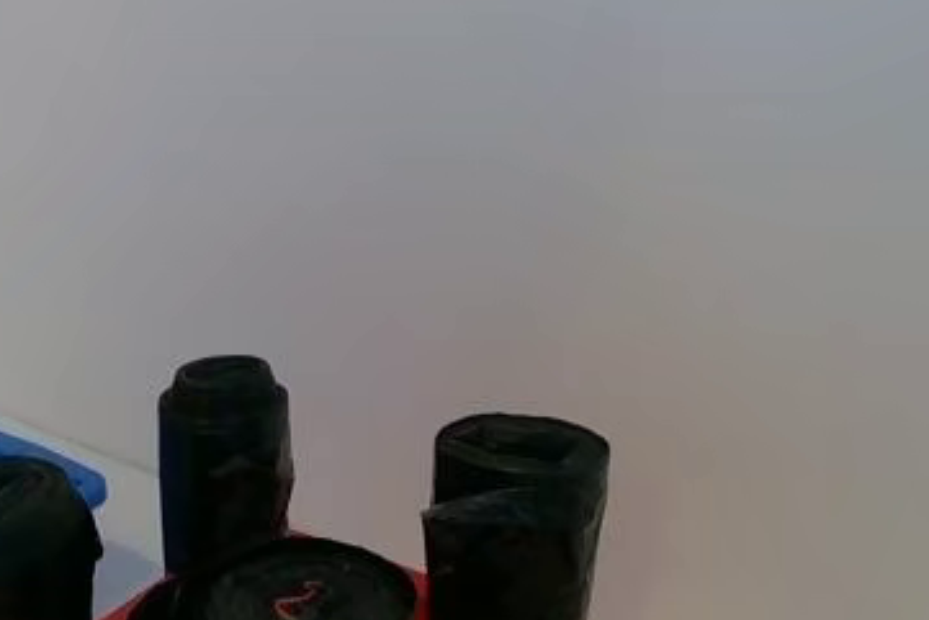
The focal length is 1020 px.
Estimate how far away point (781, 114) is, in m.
0.347
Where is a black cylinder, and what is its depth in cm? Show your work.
Pixel: (225, 436)
Edges: (159, 466), (290, 460)
Size in the image = sqrt((290 - 159)^2 + (466 - 460)^2) = 131 px
Physical size ≈ 4.1 cm
Distance from the camera = focal length * physical size / size in the image = 1020 * 4.1 / 131 = 31.9 cm
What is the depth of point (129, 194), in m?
0.526
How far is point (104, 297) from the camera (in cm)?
56.1
